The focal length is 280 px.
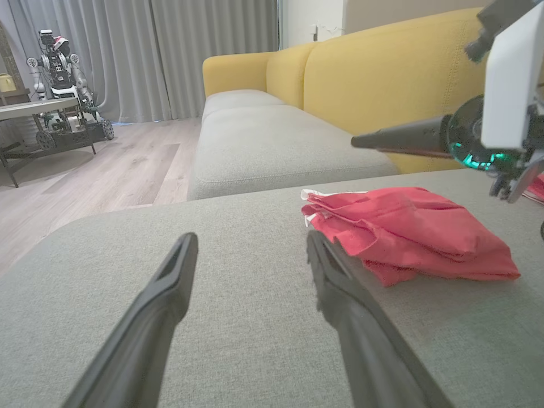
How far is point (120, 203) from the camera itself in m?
1.363

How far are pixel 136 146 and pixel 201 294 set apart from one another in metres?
2.457

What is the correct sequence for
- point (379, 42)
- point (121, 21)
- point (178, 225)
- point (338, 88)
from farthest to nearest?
1. point (121, 21)
2. point (338, 88)
3. point (379, 42)
4. point (178, 225)

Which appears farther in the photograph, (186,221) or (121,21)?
(121,21)

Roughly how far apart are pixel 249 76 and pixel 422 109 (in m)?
2.265

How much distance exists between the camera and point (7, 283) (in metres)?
0.328

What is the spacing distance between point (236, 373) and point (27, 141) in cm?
337.7

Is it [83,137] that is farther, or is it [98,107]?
[98,107]

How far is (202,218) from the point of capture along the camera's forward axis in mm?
427

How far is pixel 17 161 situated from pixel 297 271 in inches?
115.60

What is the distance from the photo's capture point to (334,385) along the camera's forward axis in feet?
0.688

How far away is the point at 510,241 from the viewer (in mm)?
339

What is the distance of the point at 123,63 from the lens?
3.244m

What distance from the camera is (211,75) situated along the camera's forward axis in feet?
8.701

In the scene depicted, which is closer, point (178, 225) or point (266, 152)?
point (178, 225)

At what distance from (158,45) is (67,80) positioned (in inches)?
52.71

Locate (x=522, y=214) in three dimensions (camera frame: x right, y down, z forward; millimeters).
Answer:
(340, 14, 392)

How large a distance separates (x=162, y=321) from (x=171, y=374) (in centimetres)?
18.7

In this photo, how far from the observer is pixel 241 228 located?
38.7 cm

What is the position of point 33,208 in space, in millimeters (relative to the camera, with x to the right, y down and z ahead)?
(-1279, 25, 1359)

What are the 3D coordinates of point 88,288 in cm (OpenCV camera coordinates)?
(-20.9, 9.6, 29.8)

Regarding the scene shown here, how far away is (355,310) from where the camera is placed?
0.237 feet

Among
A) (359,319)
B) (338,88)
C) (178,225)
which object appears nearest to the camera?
(359,319)
